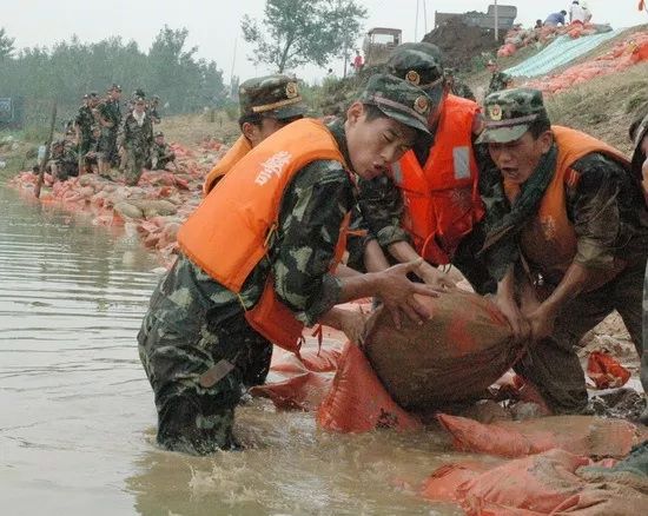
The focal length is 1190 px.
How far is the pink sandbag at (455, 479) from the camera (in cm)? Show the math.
Endpoints: (421, 492), (489, 466)
Real size: about 22.2 cm
Size in pixels = sqrt((489 - 421)^2 + (492 - 466)^2) = 73 px
Depth = focal length * real size / size in pixels = 1190 * 22.2 / 73 = 361.9 cm
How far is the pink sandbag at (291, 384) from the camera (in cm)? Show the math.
Endpoints: (251, 394), (341, 353)
Real size: about 41.5 cm
Size in pixels = sqrt((341 - 251)^2 + (394 - 353)^2) = 99 px
Depth = focal length * real size / size in pixels = 1190 * 41.5 / 99 = 498.8 cm
